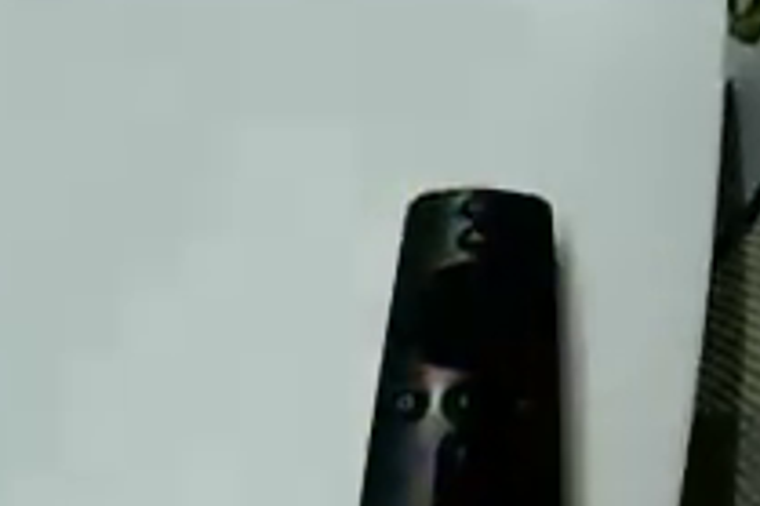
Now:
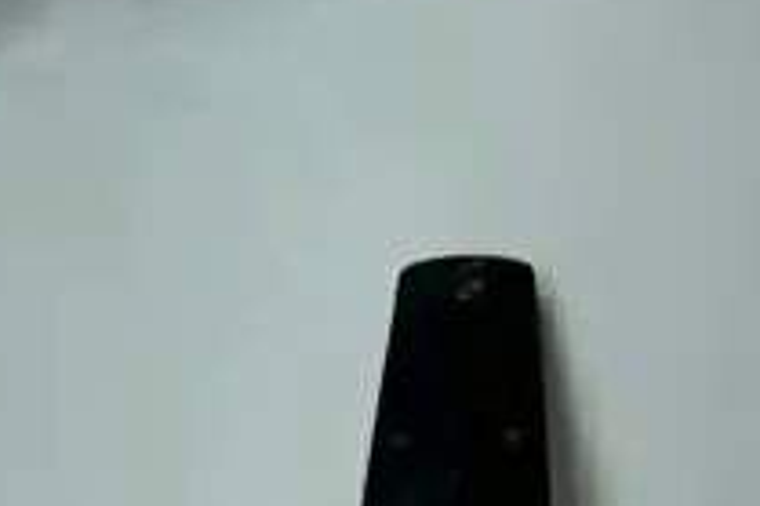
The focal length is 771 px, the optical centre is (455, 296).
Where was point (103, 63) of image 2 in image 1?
out of view
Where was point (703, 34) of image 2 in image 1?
[270, 10]
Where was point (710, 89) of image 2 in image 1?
[230, 47]
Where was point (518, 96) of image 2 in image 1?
[93, 46]
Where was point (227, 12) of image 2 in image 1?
out of view
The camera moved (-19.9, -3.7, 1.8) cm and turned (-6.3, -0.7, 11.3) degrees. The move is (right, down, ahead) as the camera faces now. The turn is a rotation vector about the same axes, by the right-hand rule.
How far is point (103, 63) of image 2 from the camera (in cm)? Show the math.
Same point in image 1: out of view, so can't triangulate
Depth by eye ~ 33.3 cm
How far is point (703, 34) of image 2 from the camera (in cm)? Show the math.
Same point in image 1: (270, 10)
Lens distortion: too large to triangulate
Depth by eye ~ 27.8 cm
